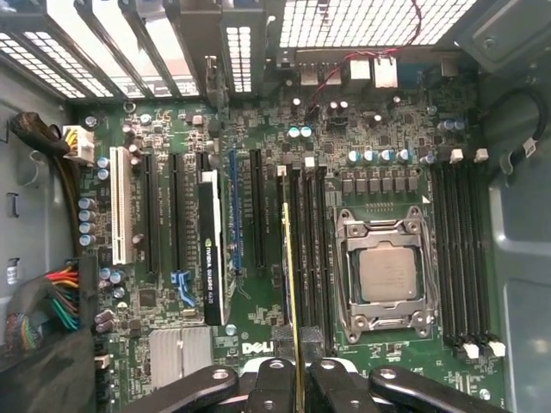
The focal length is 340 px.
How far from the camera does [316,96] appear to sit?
268 mm

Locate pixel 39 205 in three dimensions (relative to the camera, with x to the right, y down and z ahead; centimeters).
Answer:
(-15.4, -0.4, 22.2)

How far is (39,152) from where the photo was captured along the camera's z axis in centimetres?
21.5

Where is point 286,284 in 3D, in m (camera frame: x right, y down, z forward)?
(0.009, 0.055, 0.257)

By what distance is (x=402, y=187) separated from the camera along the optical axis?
10.39 inches

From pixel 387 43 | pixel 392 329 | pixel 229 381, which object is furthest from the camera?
pixel 392 329

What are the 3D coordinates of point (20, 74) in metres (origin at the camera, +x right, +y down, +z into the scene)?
(-0.156, -0.084, 0.207)

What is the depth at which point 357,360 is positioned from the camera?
26.2cm

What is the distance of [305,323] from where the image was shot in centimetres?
25.6

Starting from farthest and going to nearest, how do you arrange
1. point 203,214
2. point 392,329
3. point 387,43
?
point 392,329 > point 387,43 > point 203,214

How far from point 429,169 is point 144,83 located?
22.6 cm

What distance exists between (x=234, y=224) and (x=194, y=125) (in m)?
0.085

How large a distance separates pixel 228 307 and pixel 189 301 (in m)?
0.042

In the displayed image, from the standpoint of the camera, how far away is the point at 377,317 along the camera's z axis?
0.260m

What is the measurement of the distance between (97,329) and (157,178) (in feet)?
0.387

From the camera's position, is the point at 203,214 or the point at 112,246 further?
the point at 112,246

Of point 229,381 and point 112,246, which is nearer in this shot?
point 229,381

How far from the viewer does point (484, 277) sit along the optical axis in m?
0.268

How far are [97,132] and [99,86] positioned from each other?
0.040 meters

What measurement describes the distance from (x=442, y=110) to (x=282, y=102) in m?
0.131

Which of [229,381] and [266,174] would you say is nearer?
[229,381]

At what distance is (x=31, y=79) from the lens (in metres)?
0.215

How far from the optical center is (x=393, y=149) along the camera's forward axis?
0.273m
